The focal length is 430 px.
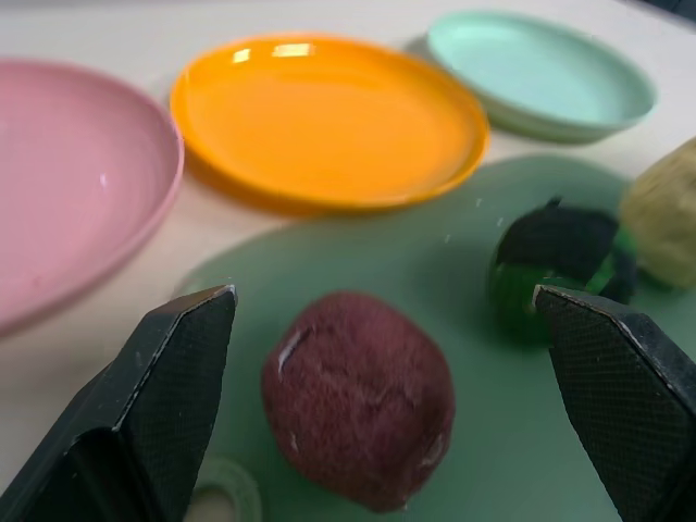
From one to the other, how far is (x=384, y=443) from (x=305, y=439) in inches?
0.85

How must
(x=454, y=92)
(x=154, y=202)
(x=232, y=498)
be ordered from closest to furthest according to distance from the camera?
(x=232, y=498) → (x=154, y=202) → (x=454, y=92)

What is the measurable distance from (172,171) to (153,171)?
13 millimetres

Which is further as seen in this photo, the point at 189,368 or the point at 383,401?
the point at 383,401

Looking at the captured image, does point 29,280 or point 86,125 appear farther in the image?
point 86,125

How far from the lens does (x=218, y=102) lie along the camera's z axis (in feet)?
0.90

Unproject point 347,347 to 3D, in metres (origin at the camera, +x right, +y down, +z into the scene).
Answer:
(0.000, 0.023, 0.118)

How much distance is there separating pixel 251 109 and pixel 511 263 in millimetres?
198

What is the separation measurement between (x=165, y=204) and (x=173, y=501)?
0.524 feet

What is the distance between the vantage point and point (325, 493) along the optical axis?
13.6 centimetres

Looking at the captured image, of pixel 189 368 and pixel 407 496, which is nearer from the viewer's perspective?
pixel 189 368

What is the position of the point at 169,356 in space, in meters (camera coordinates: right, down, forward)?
(-0.028, 0.015, 0.067)

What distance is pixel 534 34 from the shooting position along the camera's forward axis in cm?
41.4

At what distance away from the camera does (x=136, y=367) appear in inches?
2.46

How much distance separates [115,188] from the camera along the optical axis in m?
0.22

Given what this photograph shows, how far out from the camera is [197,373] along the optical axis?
0.249 ft

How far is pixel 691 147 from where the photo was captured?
19.8 centimetres

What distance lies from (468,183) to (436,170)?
21 mm

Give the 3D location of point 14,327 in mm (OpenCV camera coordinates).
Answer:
(-128, 25, 162)

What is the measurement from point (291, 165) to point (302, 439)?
0.17 meters

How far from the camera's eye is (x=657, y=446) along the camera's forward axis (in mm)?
63

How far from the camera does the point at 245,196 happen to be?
22.8cm

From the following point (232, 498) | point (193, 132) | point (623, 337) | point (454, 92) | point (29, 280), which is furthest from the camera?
point (454, 92)
